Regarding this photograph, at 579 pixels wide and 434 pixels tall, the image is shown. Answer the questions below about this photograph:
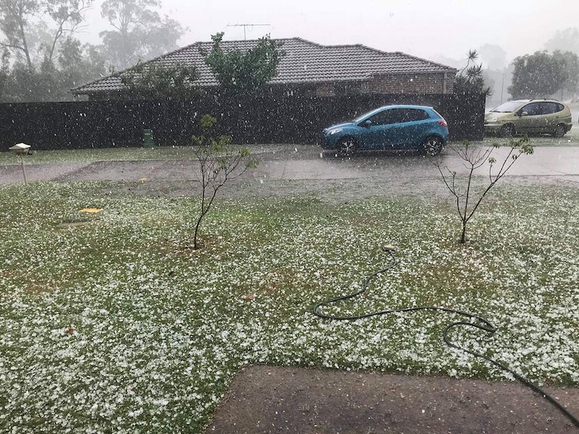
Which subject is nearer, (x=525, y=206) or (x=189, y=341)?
(x=189, y=341)

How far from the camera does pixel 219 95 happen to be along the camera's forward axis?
621 inches

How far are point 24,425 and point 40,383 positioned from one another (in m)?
0.37

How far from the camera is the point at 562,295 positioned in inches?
148

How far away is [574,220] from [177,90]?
44.6 feet

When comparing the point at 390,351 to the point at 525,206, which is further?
the point at 525,206

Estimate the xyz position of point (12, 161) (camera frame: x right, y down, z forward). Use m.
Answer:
(-8.39, -1.67, 12.98)

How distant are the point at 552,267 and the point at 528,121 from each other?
13445mm

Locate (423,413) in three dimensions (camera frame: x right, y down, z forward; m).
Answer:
(0.74, 1.09, 2.41)

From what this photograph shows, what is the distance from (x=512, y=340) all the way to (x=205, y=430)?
2203mm

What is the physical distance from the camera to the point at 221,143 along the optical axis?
4.99 m

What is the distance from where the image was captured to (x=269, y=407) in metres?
2.48

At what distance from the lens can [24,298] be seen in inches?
151

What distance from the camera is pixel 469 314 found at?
11.3 ft

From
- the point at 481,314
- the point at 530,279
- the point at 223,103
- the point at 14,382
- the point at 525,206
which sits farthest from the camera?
the point at 223,103

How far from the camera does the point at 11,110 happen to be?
616 inches

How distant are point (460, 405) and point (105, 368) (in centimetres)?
221

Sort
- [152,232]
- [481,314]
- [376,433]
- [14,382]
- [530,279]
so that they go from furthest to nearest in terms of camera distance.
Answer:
[152,232] → [530,279] → [481,314] → [14,382] → [376,433]

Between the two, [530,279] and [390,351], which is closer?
[390,351]

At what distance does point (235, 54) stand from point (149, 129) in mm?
4154

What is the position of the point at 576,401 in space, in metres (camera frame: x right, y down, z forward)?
(1.64, 1.05, 2.49)

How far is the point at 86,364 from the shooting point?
2867 millimetres

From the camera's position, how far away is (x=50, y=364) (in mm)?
2871
